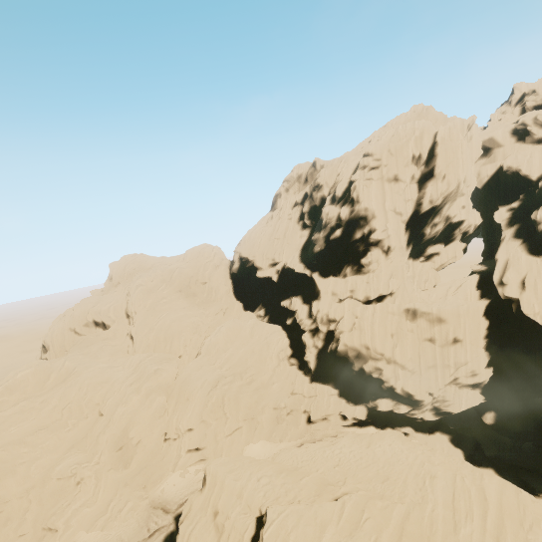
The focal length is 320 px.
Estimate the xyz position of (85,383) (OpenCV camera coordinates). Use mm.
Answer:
(-24603, 14926, 40868)

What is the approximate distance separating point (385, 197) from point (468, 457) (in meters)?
33.7

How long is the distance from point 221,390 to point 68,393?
64.7 feet

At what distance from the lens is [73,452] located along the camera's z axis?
3592 cm

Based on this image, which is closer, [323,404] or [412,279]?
[323,404]

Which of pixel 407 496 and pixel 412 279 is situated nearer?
pixel 407 496

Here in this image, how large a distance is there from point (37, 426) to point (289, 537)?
35299 millimetres

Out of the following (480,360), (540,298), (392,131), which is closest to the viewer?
(540,298)

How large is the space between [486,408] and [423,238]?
2366 centimetres

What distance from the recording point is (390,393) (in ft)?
132

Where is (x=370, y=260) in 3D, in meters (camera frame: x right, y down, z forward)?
(13.28, -1.26, 43.26)

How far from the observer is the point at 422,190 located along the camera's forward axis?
42.5 metres

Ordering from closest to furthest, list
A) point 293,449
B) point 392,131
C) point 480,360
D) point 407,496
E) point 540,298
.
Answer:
point 407,496 < point 293,449 < point 540,298 < point 480,360 < point 392,131

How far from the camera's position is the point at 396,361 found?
39.3m

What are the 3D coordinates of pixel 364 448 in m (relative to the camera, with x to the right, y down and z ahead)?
(8.96, 17.21, 30.01)

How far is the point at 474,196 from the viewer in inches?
2234

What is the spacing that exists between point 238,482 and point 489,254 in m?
49.3

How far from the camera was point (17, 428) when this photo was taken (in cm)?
3552

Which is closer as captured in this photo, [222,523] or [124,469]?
[222,523]

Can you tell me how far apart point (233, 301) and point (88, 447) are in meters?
34.4

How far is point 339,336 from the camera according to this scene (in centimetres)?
4157

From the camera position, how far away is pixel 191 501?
23.1 m

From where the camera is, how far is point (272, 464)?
23.8 m
